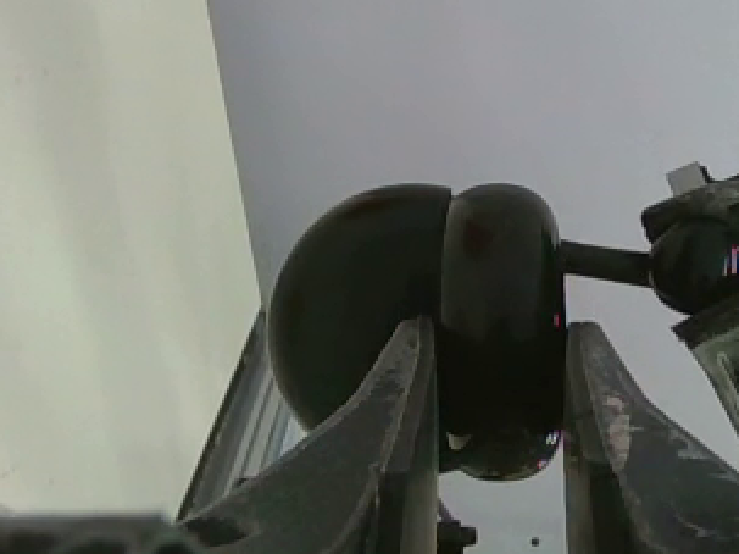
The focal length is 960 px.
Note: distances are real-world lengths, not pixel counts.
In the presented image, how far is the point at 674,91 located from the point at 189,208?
0.395 meters

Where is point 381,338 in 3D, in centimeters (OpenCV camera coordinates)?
(0.2, 0.9, 15.4)

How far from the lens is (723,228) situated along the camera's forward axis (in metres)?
0.150

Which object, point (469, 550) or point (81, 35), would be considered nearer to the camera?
point (81, 35)

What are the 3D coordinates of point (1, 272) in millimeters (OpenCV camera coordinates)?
(-133, -3, 374)

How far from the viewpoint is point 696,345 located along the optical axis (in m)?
0.148

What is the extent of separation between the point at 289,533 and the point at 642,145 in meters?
0.737

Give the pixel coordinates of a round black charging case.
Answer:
[362,294]

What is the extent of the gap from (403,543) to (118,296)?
16.08 inches

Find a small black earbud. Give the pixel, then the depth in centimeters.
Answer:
(608, 264), 16.1 centimeters

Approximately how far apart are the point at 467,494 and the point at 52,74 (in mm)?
554

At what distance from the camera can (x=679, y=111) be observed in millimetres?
748

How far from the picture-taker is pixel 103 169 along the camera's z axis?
47.8 cm

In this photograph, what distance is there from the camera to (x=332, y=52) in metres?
0.748

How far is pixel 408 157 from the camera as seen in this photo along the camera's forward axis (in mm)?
783

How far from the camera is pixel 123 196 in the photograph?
50.1cm

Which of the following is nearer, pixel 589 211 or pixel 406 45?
pixel 406 45

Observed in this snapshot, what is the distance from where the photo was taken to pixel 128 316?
0.495m

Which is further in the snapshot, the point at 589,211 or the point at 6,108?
the point at 589,211
